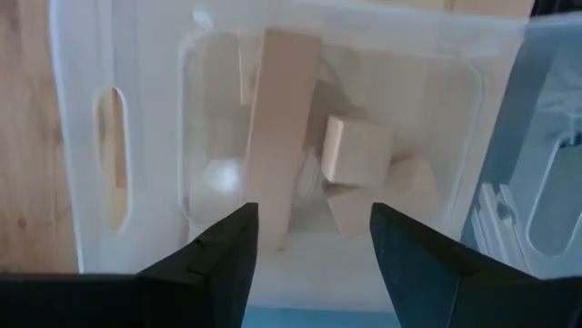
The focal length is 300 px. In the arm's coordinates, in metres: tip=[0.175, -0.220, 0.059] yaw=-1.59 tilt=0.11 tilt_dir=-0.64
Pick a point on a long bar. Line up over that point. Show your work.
Long bar: at (279, 128)
Spot straight below the gripper: (302, 168)
Offset right in the image: about -0.014 m
Offset up in the image: about 0.027 m
Image right, in the arm's axes = (cos(yaw), sin(yaw)) = (cos(-1.59), sin(-1.59)) = (-0.019, -1.000)
Image up, in the arm's axes = (-sin(yaw), cos(yaw)) = (1.000, -0.019)
Move = offset right * image right + offset up * image up = -0.014 * (-0.019, -1.000) + 0.027 * (1.000, -0.019) = (0.027, 0.013) m
Goal = tip + move = (0.175, -0.220) + (0.027, 0.013) = (0.202, -0.207) m
Distance to move = sqrt(0.027^2 + 0.013^2) = 0.030 m
Lined up before the move (within 0.02 m)? 0.030 >= 0.02, so no
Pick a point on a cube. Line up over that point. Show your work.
Cube: at (357, 149)
Spot straight below the gripper: (302, 168)
Offset right in the image: about 0.025 m
Offset up in the image: about 0.018 m
Image right, in the arm's axes = (cos(yaw), sin(yaw)) = (cos(-1.59), sin(-1.59)) = (-0.019, -1.000)
Image up, in the arm's axes = (-sin(yaw), cos(yaw)) = (1.000, -0.019)
Move = offset right * image right + offset up * image up = 0.025 * (-0.019, -1.000) + 0.018 * (1.000, -0.019) = (0.018, -0.025) m
Goal = tip + move = (0.175, -0.220) + (0.018, -0.025) = (0.193, -0.245) m
Distance to move = sqrt(0.018^2 + (-0.025)^2) = 0.031 m
Lined up before the move (within 0.02 m)? 0.031 >= 0.02, so no
